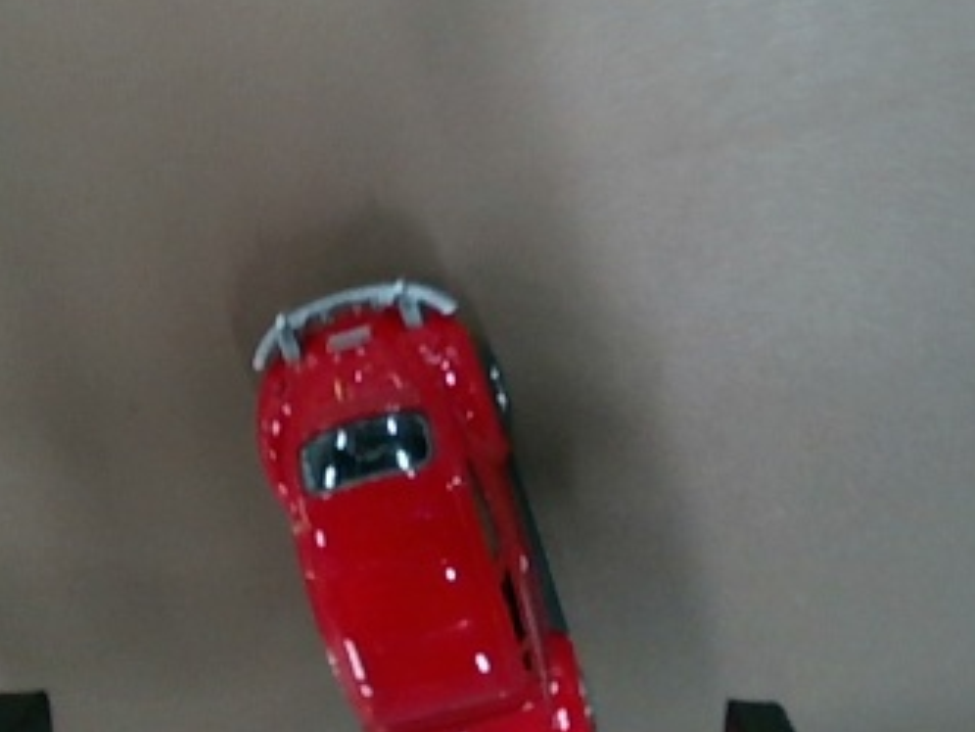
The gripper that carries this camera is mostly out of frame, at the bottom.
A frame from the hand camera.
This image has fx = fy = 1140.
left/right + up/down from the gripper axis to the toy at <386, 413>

0.3 centimeters left / 4.1 centimeters up

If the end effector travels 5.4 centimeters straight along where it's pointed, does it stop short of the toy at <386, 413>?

Nope

